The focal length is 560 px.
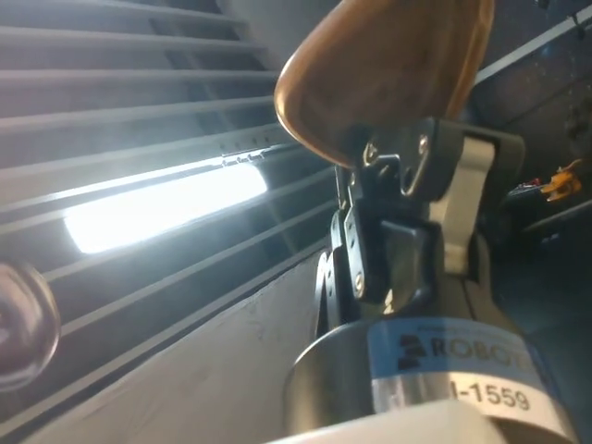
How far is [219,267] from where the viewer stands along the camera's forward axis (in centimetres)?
249.8

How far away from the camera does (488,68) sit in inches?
180.67

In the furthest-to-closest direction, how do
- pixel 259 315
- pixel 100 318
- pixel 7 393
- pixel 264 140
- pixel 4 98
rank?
pixel 264 140, pixel 259 315, pixel 4 98, pixel 100 318, pixel 7 393

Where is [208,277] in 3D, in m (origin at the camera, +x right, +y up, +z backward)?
(-0.388, -0.200, -2.430)

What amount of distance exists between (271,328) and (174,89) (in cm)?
129.5

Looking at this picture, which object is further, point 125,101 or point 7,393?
point 125,101

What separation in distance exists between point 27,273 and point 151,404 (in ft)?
1.947

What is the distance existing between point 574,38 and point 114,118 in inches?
136.21

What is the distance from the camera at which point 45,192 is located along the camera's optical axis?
71.90 inches

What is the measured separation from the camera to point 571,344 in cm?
362.7

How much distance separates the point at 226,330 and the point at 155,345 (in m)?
0.289

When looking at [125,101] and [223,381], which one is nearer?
[223,381]

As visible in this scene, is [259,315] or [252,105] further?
[252,105]

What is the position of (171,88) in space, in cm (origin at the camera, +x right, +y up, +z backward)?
(-62.6, 71.1, -279.5)

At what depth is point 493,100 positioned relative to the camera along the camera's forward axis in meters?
4.638

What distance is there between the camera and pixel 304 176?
10.807ft

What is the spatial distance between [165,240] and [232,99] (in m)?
1.009

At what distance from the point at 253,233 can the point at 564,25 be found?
297.8cm

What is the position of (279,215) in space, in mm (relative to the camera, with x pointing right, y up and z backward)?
(-97, 84, -2967)

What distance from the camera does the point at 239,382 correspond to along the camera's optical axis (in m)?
2.146

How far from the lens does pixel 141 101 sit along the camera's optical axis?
103.21 inches

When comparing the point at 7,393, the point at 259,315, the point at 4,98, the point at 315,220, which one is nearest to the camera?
the point at 7,393

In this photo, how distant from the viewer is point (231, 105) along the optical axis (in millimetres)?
2956
